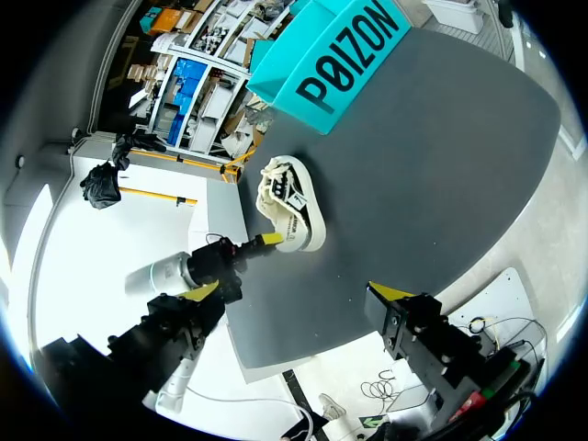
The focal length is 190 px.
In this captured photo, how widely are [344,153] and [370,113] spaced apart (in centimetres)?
10.4

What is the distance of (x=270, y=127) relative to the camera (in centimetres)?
63.8

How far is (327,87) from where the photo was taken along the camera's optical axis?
0.322 metres

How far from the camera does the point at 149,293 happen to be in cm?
28.9

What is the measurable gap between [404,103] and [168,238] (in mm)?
2030

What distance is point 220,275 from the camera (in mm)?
320

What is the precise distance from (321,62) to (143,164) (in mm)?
2380

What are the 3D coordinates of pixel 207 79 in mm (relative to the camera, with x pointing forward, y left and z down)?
(1619, 1028, -1604)

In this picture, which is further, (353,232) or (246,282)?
(246,282)

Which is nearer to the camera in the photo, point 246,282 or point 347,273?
point 347,273

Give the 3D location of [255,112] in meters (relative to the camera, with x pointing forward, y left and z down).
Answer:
(1.659, 0.398, -1.038)

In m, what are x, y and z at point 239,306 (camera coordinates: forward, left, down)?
(0.649, 0.214, 0.327)

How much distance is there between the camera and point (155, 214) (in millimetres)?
1645

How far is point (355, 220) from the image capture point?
0.336 m

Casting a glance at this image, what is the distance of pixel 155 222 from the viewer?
1602 millimetres

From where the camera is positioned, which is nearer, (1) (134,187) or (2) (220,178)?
(1) (134,187)

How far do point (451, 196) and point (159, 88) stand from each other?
255.8 cm

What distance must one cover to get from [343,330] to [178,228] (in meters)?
1.941

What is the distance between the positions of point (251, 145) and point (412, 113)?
8.255 feet

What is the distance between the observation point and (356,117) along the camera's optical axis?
0.355 meters

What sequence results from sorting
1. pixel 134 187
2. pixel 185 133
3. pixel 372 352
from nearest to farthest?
pixel 372 352
pixel 134 187
pixel 185 133

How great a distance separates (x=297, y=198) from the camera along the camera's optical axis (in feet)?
1.241

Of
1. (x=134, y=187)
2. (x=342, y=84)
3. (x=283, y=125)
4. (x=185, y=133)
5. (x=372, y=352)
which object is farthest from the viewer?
(x=185, y=133)
